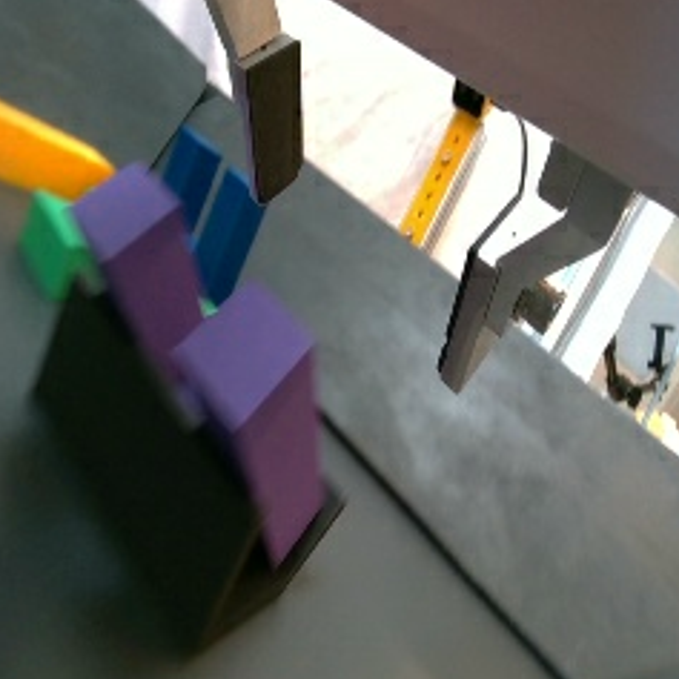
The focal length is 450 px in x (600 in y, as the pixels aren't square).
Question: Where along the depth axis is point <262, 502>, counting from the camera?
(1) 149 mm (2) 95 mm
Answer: 1

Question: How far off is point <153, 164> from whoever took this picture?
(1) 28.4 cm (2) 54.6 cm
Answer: 2

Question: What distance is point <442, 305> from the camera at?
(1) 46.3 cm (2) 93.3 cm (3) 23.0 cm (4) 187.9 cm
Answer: 1

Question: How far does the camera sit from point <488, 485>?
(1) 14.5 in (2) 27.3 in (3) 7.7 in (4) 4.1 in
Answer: 1

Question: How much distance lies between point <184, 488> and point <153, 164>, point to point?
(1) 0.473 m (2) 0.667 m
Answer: 1

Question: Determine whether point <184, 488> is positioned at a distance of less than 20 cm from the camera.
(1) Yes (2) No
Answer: 1

